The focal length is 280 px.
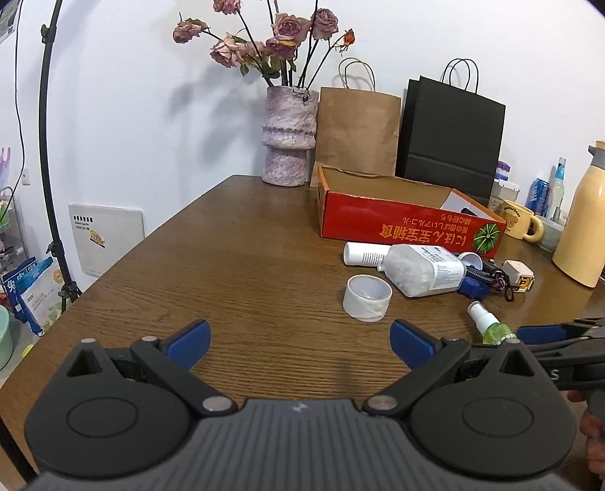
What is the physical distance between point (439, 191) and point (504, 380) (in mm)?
628

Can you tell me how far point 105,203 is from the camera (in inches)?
33.72

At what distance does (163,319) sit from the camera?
0.224 meters

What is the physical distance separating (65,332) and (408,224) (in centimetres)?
44.6

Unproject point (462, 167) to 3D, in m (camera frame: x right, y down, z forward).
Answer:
(0.398, -0.208, 0.592)

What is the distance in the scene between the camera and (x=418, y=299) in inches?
11.53

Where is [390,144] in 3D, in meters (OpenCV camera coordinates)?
(0.221, -0.265, 0.637)

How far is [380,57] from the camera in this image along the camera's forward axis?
593mm

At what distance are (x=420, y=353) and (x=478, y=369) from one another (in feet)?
0.093

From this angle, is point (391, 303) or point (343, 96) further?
point (343, 96)

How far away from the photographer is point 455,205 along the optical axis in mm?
567

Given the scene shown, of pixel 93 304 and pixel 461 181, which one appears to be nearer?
pixel 93 304

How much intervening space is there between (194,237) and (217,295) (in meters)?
0.141

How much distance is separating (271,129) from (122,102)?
56.1 cm

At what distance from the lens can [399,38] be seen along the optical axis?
1.833 feet

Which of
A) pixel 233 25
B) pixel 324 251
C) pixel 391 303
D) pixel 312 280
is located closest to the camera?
pixel 391 303

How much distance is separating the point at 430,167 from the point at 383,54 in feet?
1.095

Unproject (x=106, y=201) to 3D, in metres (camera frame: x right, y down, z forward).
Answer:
(-0.722, -0.187, 0.853)

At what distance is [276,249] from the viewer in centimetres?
36.8

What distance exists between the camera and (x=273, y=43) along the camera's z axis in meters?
0.441

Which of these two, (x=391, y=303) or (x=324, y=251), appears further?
(x=324, y=251)

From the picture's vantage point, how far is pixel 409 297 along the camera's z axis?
0.942ft

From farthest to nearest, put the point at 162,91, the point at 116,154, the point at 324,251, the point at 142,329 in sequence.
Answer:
the point at 116,154
the point at 162,91
the point at 324,251
the point at 142,329
